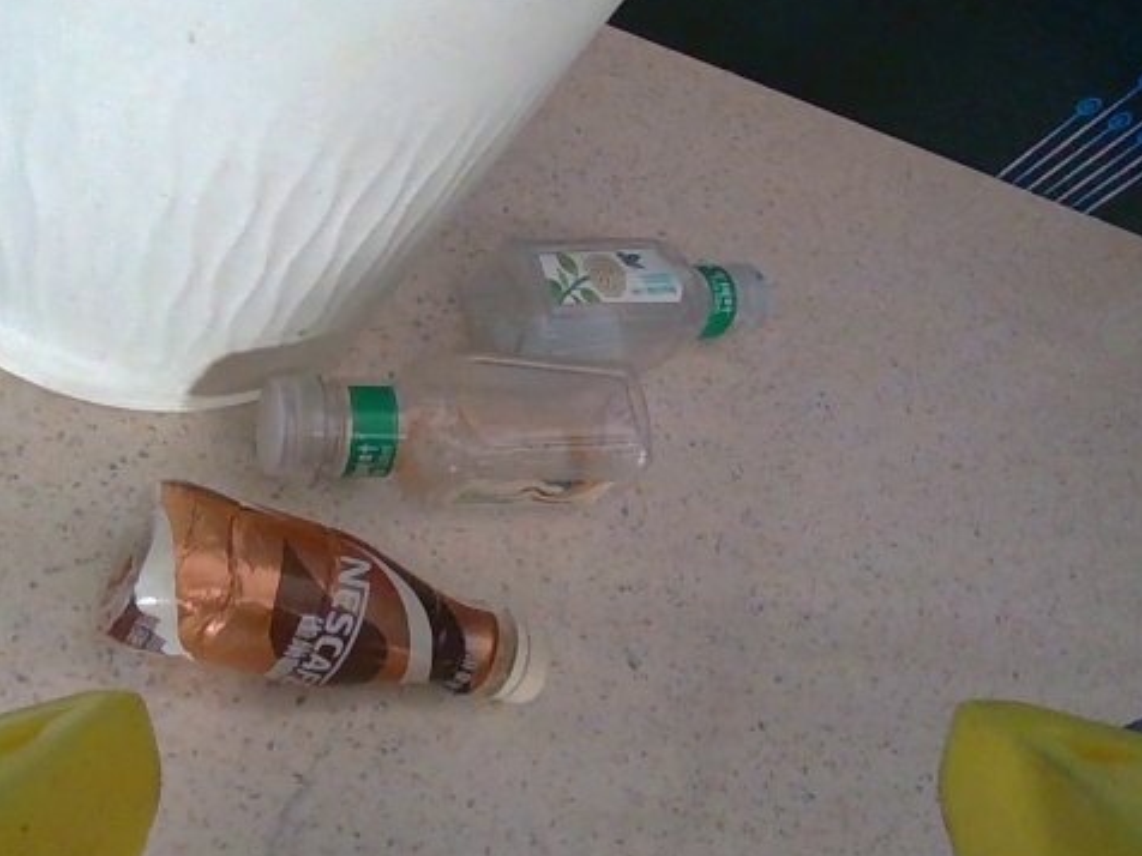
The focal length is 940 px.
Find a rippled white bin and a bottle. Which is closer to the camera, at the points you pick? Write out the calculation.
Rippled white bin: at (161, 87), depth ≈ 20.5 cm
Bottle: at (471, 430), depth ≈ 37.9 cm
Compare the depths: 20.5 < 37.9
Answer: rippled white bin
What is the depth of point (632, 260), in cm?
44.5
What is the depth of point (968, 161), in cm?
75.3
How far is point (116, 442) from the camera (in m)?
0.361
